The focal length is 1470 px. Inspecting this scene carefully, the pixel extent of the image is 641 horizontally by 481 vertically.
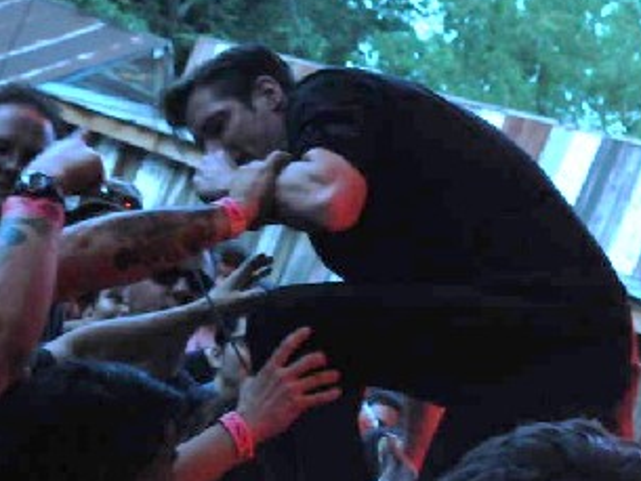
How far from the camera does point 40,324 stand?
233 centimetres

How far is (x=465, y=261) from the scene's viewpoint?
131 inches

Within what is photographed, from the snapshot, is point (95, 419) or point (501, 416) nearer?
point (95, 419)

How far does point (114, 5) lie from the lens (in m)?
17.6

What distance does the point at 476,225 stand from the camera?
11.0 ft

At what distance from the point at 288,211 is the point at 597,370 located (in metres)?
0.81

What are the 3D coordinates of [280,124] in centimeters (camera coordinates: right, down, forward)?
(-10, -28, 357)

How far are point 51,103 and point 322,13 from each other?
14356mm

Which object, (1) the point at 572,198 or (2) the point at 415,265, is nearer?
(2) the point at 415,265

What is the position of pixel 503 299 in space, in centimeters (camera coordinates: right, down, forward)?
(41, 13, 328)

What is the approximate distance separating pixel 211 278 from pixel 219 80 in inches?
45.1

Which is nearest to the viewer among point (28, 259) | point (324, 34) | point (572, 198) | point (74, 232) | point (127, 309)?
point (28, 259)

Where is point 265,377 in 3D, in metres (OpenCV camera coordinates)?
(-0.12, 0.30, 3.17)

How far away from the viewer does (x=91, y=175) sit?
2925 millimetres

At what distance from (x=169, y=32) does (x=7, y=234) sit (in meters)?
16.3

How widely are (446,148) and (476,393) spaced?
0.56m

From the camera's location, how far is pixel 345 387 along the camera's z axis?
3.33 m

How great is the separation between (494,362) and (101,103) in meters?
8.61

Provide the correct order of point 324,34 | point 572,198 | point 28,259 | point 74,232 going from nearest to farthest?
point 28,259, point 74,232, point 572,198, point 324,34

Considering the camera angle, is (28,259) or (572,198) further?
(572,198)

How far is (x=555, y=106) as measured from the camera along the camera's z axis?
65.6 ft

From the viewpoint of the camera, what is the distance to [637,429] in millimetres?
6876

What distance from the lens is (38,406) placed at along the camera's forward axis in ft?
8.05
